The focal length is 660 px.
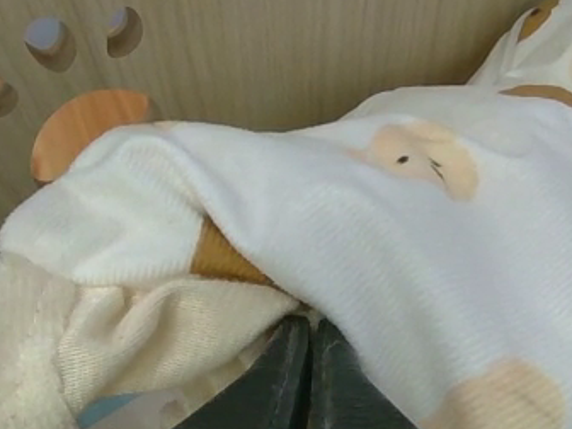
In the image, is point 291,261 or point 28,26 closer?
point 291,261

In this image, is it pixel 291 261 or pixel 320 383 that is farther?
pixel 291 261

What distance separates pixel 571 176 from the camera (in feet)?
0.571

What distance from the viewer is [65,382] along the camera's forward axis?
12.8 cm

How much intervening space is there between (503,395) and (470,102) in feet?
0.306

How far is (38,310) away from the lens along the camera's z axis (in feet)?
0.440

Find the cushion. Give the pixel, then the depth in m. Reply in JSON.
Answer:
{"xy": [569, 237], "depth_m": 0.158}

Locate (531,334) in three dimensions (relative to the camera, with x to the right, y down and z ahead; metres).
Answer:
(0.055, 0.027, 0.142)

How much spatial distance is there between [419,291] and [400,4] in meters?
0.184

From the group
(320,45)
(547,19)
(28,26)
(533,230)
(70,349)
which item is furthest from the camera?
(547,19)

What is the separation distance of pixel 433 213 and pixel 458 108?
0.171 feet

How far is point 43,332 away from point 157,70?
0.124 meters

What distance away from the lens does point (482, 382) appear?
0.433ft

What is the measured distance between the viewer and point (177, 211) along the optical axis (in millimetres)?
144

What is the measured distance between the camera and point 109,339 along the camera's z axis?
13.4cm

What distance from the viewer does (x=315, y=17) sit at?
0.261m

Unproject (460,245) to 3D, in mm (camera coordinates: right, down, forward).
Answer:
(40, 7, 148)

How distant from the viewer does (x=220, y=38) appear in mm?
239
